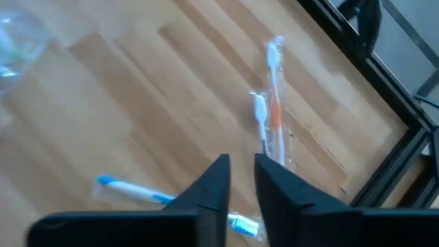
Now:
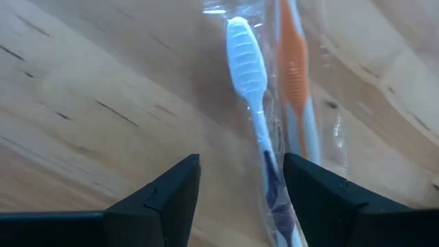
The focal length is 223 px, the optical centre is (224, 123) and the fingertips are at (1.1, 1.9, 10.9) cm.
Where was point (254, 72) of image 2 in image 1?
[262, 111]
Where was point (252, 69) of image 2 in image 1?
[262, 110]
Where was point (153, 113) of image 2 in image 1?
[225, 119]
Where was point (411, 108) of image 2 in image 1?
[326, 145]
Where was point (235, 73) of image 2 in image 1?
[256, 112]
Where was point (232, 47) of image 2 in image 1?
[257, 103]
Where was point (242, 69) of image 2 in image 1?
[258, 111]
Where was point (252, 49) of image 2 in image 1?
[263, 105]
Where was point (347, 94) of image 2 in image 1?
[297, 132]
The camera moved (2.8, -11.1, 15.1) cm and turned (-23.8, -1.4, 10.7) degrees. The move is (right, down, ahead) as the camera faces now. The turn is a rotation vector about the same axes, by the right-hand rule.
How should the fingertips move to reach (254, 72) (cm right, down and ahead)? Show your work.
Match in image 1: (262, 111)
Lens distortion: small
Corrected for the turn = (262, 111) rotated by (23.8, 1.4, -10.7) degrees = (260, 1)
Disparity in y = 1 - 72 = -71 px
Pixels from centre = 1 - 123 = -122 px
Depth = (focal length × move down - pixels from centre × move ahead) / disparity = (223 × (-11.1) - (-122) × 15.1) / (-71) = (-2475.3 - (-1842.2)) / (-71) = -633.1 / (-71) = 8.9 cm
Right of the camera = (x - centre x) × depth / focal length = (254 - 224) × 8.9 / 223 = 1.2 cm
Down from the camera = (y - centre y) × depth / focal length = (72 - 123) × 8.9 / 223 = -2.0 cm
From the fingertips = (right, down, depth) - fingertips = (1.2, -2.0, 8.9) - (1.1, 1.9, 10.9) = (0.1, -3.9, -2.0) cm
If I closed now, would that point be between the fingertips? no
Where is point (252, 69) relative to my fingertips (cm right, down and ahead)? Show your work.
Match in image 1: (262, 110)
Lens distortion: small
Corrected for the turn = (262, 110) rotated by (23.8, 1.4, -10.7) degrees = (260, 0)
Disparity in y = 0 - 69 = -69 px
Pixels from centre = 0 - 123 = -123 px
Depth = (focal length × move down - pixels from centre × move ahead) / disparity = (223 × (-11.1) - (-123) × 15.1) / (-69) = (-2475.3 - (-1857.3)) / (-69) = -618 / (-69) = 9.0 cm
Right of the camera = (x - centre x) × depth / focal length = (252 - 224) × 9.0 / 223 = 1.1 cm
Down from the camera = (y - centre y) × depth / focal length = (69 - 123) × 9.0 / 223 = -2.2 cm
From the fingertips = (right, down, depth) - fingertips = (1.1, -2.2, 9.0) - (1.1, 1.9, 10.9) = (0.0, -4.1, -1.9) cm
If I closed now, would that point be between the fingertips? no
